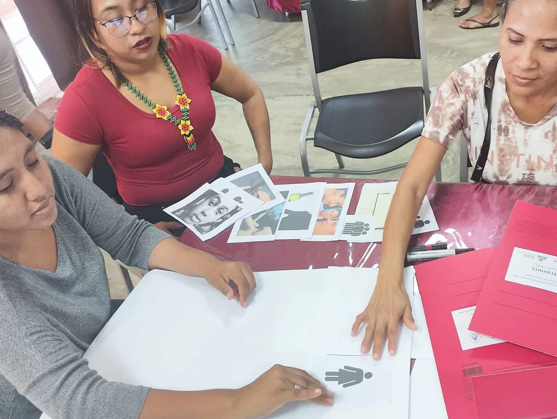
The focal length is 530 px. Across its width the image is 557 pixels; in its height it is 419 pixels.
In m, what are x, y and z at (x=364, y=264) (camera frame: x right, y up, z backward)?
(0.18, -0.11, -1.06)

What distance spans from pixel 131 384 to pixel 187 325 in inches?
6.1

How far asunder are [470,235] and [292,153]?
187 centimetres

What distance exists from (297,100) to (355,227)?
2.28 meters

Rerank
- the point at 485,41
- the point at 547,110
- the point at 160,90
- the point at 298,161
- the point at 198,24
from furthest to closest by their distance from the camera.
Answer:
the point at 198,24
the point at 485,41
the point at 298,161
the point at 160,90
the point at 547,110

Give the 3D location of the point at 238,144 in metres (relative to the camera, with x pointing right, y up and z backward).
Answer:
(-0.23, 0.37, -3.04)

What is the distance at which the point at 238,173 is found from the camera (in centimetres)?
146

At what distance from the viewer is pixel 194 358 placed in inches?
37.9

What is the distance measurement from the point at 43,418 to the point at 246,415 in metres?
0.40

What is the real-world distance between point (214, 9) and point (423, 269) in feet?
11.1

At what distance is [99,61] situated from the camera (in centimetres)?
153

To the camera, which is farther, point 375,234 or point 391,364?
point 375,234

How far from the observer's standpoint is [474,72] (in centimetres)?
124

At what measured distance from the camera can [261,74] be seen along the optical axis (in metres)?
3.73

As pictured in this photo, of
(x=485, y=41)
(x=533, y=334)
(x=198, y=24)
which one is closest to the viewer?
(x=533, y=334)

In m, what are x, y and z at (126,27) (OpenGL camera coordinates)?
(-0.41, 0.49, -1.47)

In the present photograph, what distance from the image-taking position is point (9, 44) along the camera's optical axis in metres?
3.11

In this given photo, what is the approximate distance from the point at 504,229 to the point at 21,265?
3.09 feet

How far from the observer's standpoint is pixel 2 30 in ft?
10.1

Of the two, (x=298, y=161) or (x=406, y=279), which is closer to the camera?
(x=406, y=279)

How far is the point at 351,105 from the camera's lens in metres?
2.16

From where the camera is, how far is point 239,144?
304 cm

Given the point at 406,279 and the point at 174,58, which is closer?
the point at 406,279
